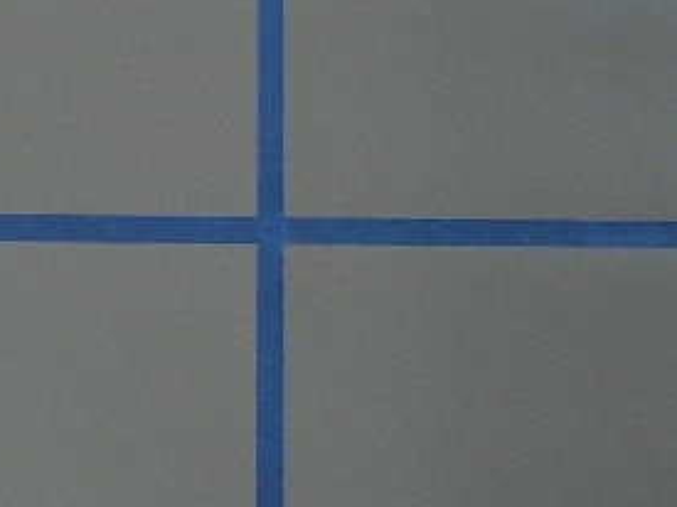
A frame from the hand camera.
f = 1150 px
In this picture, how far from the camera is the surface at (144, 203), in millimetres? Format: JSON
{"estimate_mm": 412}
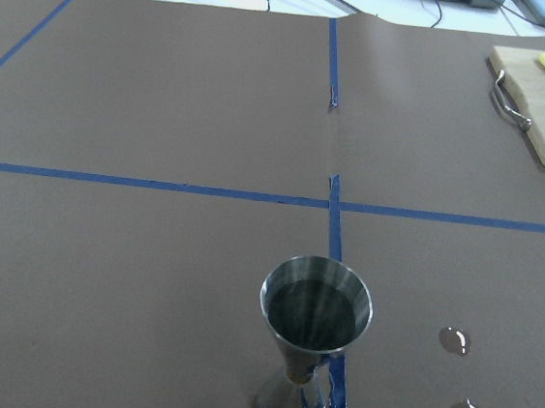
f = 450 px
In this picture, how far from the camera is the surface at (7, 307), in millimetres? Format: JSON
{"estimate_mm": 308}
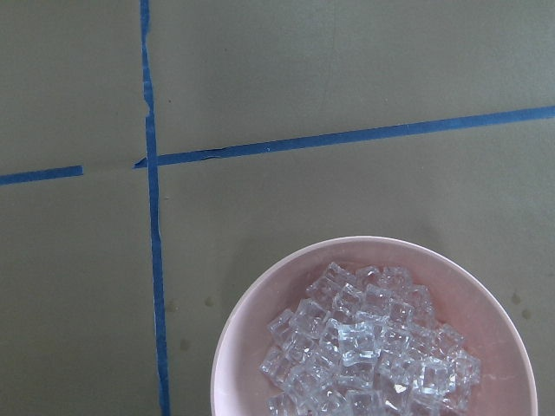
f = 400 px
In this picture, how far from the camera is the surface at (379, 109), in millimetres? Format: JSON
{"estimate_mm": 369}
